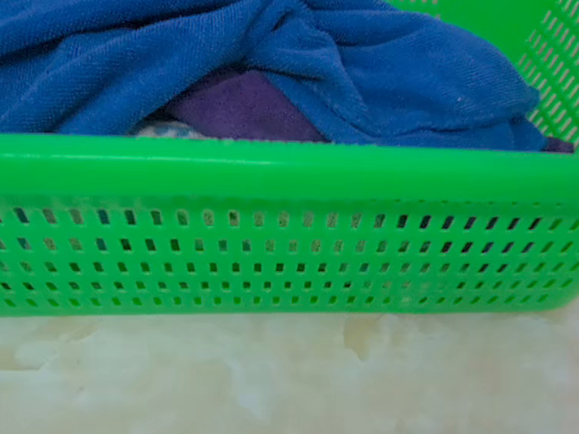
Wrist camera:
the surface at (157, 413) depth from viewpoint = 18.2 cm
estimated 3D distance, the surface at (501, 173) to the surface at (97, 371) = 15.4 cm
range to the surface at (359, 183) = 13.9 cm
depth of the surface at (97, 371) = 19.3 cm
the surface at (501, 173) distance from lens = 13.9 cm
